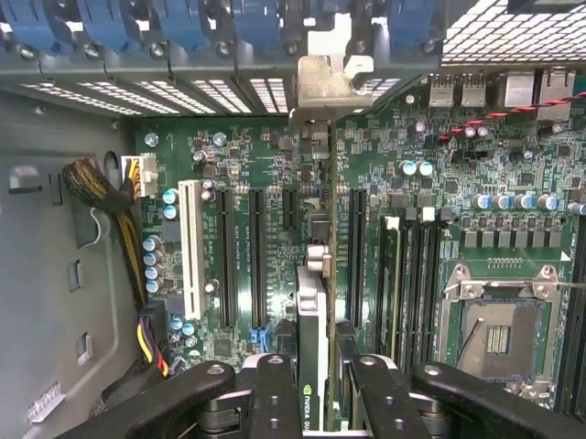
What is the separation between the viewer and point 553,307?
0.759 ft

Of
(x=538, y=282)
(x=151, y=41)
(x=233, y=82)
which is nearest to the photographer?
(x=151, y=41)

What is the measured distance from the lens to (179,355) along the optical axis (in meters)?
0.24

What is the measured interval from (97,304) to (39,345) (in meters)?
0.04

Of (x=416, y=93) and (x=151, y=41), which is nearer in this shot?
(x=151, y=41)

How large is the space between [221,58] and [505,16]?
0.321ft

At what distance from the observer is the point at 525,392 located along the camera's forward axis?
239 mm

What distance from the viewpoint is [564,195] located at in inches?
8.71

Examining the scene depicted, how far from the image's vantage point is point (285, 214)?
0.22m

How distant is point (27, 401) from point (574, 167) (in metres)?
0.31

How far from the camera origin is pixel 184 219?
0.22m

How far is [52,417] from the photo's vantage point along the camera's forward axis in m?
0.16

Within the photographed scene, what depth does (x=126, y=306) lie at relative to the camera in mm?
224

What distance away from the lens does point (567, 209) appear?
8.77 inches

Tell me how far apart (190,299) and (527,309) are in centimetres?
21.6

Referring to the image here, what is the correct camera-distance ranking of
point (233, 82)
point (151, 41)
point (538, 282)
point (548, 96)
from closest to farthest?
point (151, 41) < point (233, 82) < point (548, 96) < point (538, 282)

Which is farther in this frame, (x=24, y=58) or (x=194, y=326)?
(x=194, y=326)

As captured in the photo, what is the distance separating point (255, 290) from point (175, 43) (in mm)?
159

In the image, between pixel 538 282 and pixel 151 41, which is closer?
pixel 151 41

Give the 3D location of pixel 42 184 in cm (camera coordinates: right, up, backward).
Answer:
(-10.6, 1.7, -15.2)

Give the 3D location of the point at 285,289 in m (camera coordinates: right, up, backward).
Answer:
(-0.004, -0.042, -0.234)

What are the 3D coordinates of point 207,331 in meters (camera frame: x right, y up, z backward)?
(-0.056, -0.072, -0.240)

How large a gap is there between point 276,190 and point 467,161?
0.12 metres
